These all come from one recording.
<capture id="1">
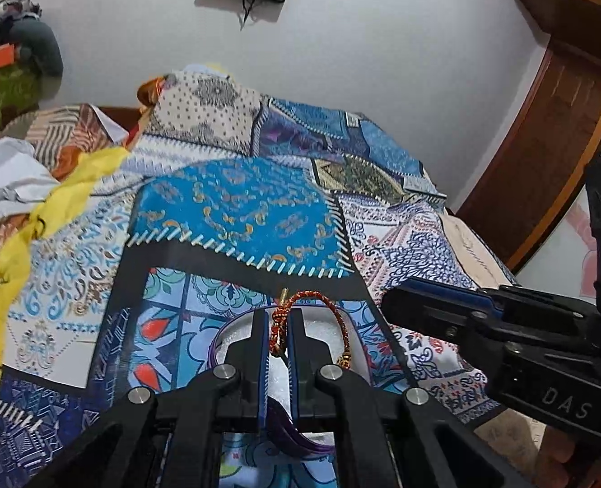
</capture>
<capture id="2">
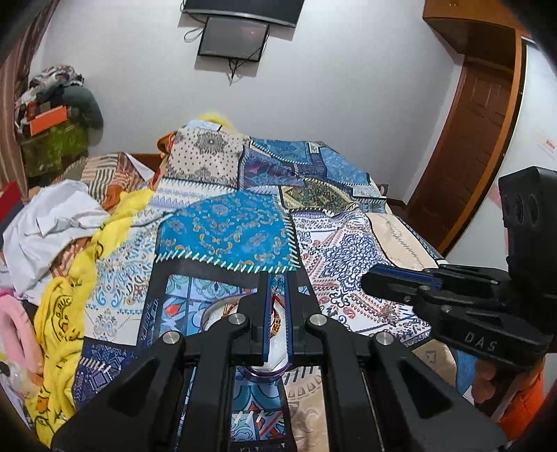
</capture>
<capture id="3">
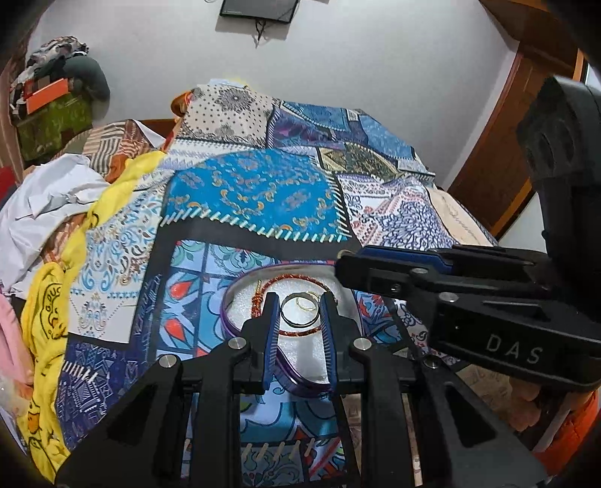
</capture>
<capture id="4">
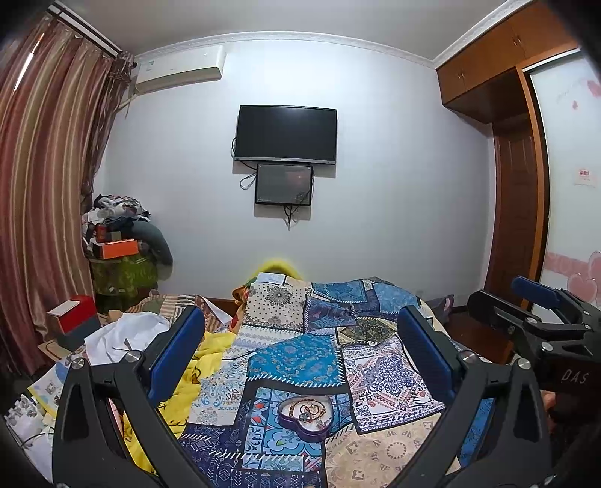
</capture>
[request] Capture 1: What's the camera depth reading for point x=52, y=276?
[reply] 16.2 cm
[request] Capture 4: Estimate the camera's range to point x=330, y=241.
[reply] 175.9 cm
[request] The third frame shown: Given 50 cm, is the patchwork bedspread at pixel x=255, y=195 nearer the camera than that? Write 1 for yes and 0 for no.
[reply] 1
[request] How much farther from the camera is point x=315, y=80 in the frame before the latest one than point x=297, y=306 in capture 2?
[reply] 110.7 cm
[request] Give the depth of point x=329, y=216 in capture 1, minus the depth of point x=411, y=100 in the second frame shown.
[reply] -111.3 cm
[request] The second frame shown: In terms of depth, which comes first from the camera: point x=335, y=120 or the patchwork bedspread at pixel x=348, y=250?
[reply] The patchwork bedspread at pixel x=348, y=250
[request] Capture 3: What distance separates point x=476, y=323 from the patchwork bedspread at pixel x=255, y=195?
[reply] 26.3 cm
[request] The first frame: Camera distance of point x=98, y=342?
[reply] 14.5 cm
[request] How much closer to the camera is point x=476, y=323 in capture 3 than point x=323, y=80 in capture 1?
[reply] 127.8 cm
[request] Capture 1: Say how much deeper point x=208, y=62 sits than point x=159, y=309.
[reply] 95.7 cm
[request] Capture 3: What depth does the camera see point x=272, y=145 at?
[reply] 53.8 cm
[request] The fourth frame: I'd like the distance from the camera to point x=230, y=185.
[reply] 164.7 cm
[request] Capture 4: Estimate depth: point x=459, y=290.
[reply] 192.7 cm
